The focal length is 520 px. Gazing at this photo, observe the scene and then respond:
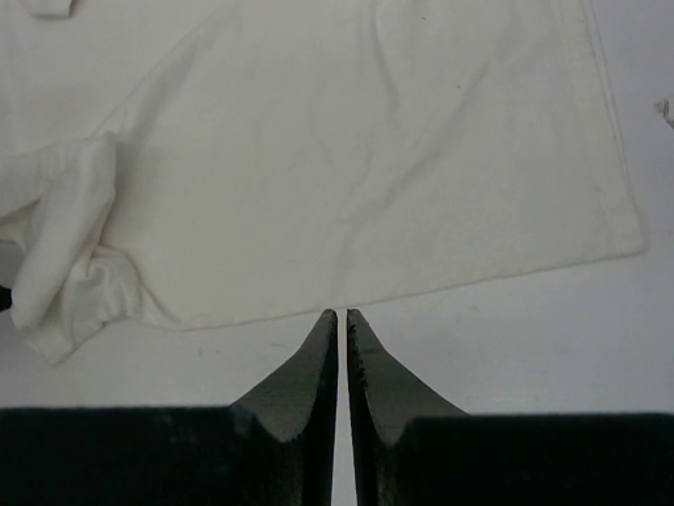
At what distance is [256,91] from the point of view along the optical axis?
1.356 feet

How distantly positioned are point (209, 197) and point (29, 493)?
15.54 inches

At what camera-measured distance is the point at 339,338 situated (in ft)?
0.392

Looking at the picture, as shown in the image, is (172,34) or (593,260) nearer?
(593,260)

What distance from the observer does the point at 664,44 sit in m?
0.375

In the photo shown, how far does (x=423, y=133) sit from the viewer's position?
0.393m

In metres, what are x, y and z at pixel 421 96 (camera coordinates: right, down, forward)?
(0.065, -0.121, 0.396)

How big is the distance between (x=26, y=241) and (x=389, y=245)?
11.74 inches

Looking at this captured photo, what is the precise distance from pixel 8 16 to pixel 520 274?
482 millimetres

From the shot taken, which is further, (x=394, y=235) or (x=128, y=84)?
(x=128, y=84)

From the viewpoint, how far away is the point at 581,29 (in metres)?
0.384

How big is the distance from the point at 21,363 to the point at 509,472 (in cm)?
48.3

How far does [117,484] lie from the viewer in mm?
32

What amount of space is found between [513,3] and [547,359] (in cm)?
27.2

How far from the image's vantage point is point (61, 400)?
0.419 meters

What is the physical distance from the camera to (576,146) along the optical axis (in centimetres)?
37.8

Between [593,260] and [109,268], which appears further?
[109,268]

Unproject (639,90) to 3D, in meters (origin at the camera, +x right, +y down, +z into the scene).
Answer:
(0.225, -0.121, 0.375)

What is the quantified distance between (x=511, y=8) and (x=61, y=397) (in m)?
0.471

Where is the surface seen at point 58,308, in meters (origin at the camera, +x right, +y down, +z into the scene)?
(-0.225, 0.044, 0.420)

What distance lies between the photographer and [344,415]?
3.76 inches
